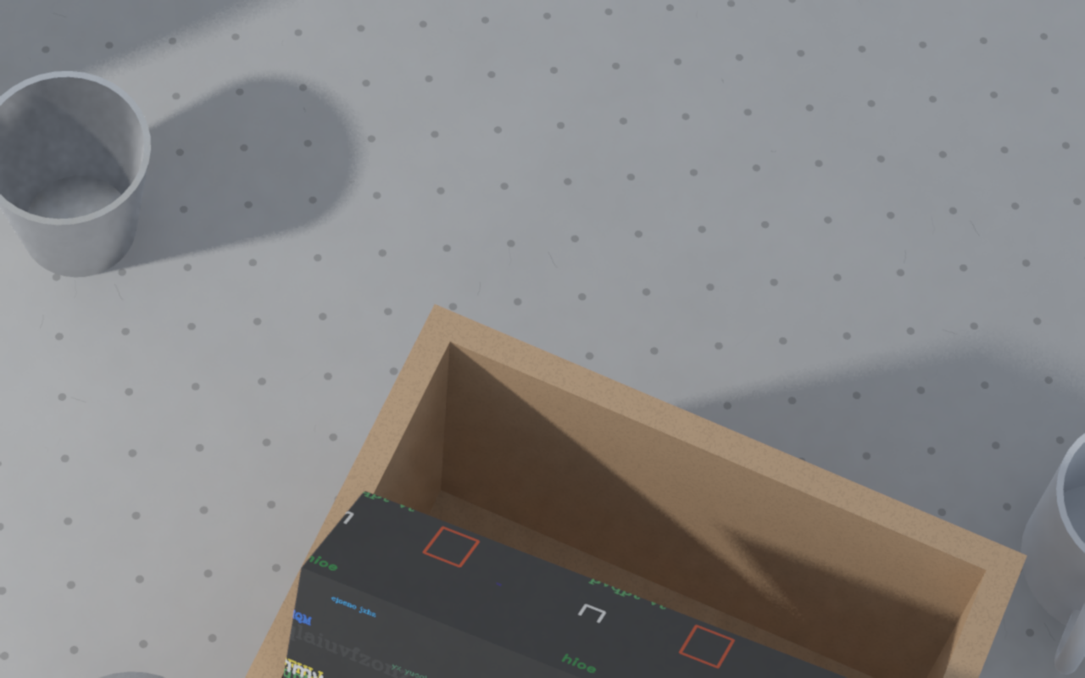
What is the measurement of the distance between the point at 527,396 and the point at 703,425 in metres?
0.076

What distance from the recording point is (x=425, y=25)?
1.478 meters

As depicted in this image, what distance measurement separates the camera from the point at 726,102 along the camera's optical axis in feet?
4.822

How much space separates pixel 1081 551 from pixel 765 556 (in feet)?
0.459

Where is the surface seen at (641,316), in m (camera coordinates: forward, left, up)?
(1.420, -0.047, 0.011)

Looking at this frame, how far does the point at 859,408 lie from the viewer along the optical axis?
55.38 inches

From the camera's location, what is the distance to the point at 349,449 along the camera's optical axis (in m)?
1.384

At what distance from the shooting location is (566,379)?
121.9cm

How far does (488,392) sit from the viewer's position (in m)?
1.253

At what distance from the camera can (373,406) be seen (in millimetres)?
1394

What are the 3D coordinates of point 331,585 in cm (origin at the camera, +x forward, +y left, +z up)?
(112.1, 7.9, -9.2)

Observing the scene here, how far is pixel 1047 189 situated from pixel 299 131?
0.364m

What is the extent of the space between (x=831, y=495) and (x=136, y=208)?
14.52 inches

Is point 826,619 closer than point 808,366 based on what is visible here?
Yes

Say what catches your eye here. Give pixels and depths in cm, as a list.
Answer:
- cup (72, 169): 142.5 cm

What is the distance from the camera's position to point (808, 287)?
143.1cm

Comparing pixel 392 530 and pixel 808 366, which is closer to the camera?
pixel 392 530

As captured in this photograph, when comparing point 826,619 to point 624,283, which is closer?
point 826,619
